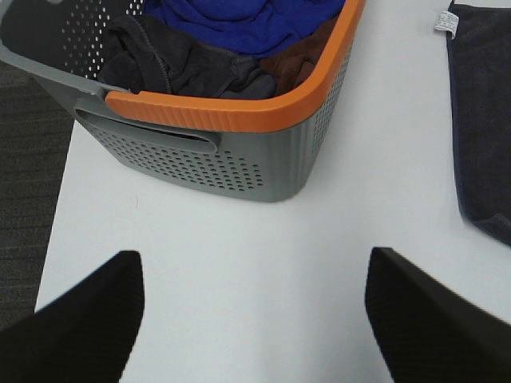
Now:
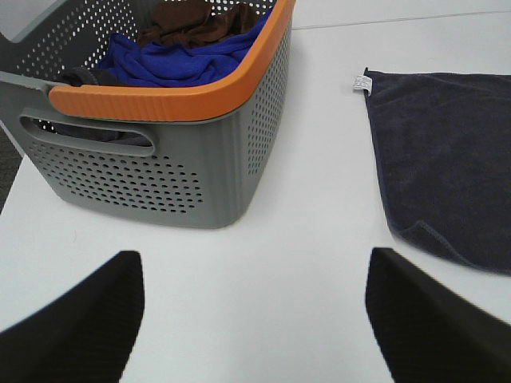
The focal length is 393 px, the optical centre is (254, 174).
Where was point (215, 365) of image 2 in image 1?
[274, 342]
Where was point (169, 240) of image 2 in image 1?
[227, 211]
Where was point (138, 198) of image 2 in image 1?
[197, 176]
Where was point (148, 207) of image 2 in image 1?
[207, 183]
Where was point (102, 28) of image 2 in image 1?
out of view
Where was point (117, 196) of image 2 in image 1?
[176, 172]
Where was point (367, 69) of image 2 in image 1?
[453, 2]
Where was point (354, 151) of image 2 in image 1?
[429, 113]
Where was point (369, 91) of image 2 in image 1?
[453, 33]
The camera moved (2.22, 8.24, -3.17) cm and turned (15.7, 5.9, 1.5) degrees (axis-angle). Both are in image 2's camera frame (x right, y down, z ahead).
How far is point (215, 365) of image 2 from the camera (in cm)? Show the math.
Same point in image 1: (274, 342)
Lens distortion: small
Corrected for the turn = (274, 342) rotated by (-15.7, -5.9, -1.5) degrees = (240, 490)
Parallax in y = 490 − 365 = 125 px
Pixels from centre = 490 − 174 = 316 px
Depth = (focal length × move down − pixels from centre × move ahead) / parallax = (393 × 8.24 − 316 × (-3.17)) / 125 = (3238.32 − (-1001.72)) / 125 = 4240.04 / 125 = 33.9 cm
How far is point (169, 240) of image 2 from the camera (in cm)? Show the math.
Same point in image 1: (227, 211)
Lens distortion: small
Corrected for the turn = (227, 211) rotated by (-15.7, -5.9, -1.5) degrees = (185, 328)
Parallax in y = 328 − 240 = 88 px
Pixels from centre = 328 − 174 = 154 px
Depth = (focal length × move down − pixels from centre × move ahead) / parallax = (393 × 8.24 − 154 × (-3.17)) / 88 = (3238.32 − (-488.18)) / 88 = 3726.5 / 88 = 42.3 cm
